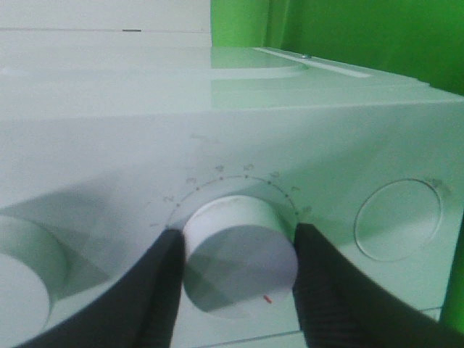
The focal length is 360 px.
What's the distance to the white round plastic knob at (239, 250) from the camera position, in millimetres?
106 millimetres
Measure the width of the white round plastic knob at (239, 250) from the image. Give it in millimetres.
32 millimetres
